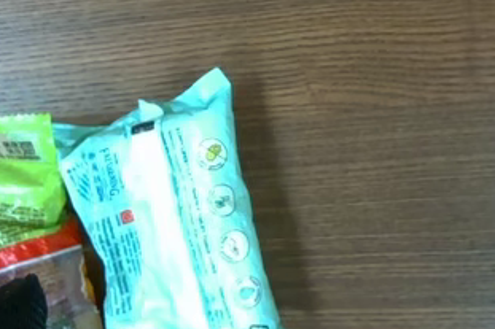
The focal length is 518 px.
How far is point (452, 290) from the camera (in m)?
0.232
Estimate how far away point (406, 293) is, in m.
0.232
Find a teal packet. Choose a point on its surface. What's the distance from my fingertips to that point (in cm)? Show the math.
Where the fingertips would meet: at (291, 305), depth ≈ 9.5 cm
Teal packet: at (179, 246), depth ≈ 20.6 cm
Ahead = object depth − fingertip depth = 20.6 − 9.5 = 11.1 cm
Right of the fingertips ≈ -4.5 cm
Down from the fingertips ≈ 1.7 cm
Distance = √(ahead² + right² + down²) = √(11.1² + (-4.5)² + 1.7²) = 12.1 cm
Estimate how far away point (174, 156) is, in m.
0.206
